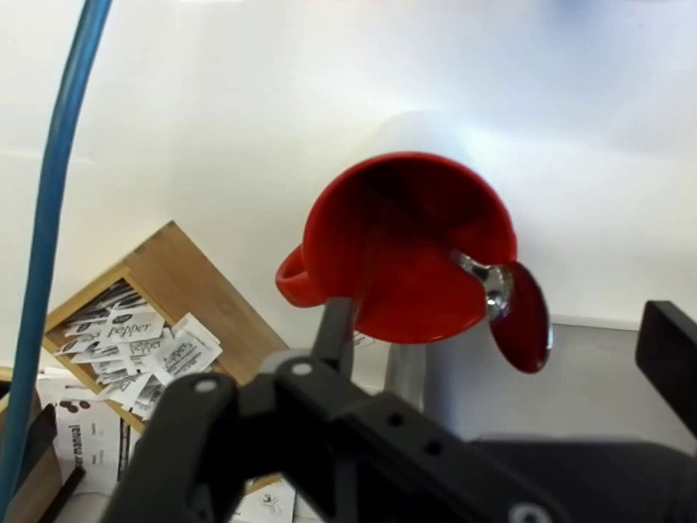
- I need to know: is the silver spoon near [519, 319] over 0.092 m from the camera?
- yes
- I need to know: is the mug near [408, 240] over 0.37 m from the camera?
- no
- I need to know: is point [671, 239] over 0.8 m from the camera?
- no
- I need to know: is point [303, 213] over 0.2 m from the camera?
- yes
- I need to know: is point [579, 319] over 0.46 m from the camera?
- no
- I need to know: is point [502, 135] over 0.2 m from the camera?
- yes
